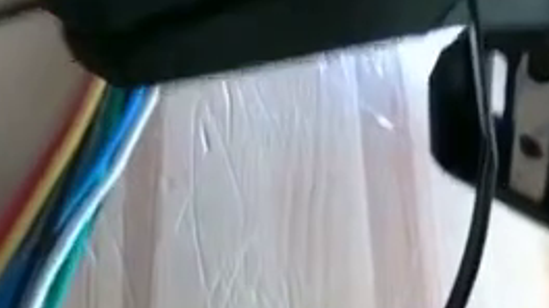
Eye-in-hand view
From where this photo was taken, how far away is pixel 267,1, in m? 0.063m
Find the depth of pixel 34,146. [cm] 14.6cm
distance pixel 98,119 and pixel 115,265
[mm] 33mm
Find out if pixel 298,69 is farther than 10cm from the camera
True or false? True
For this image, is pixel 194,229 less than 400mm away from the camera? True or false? True
